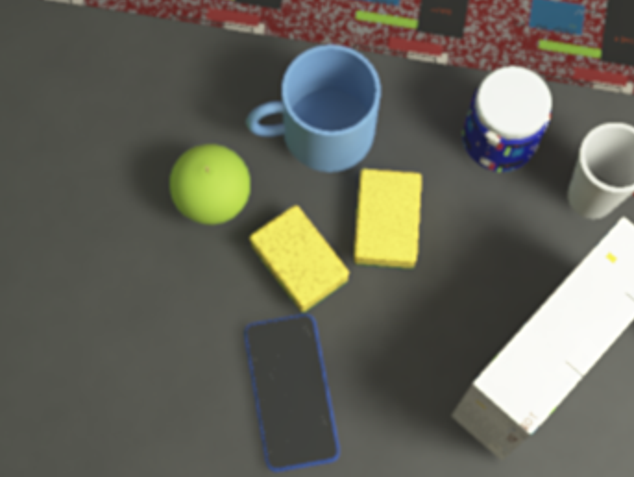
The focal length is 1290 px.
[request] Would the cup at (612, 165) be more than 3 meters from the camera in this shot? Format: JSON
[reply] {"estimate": false}
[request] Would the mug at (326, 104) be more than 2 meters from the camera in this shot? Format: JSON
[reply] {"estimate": false}
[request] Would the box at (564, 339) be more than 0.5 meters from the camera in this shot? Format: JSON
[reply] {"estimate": true}
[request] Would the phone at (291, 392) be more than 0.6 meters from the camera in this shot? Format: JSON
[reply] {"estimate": true}
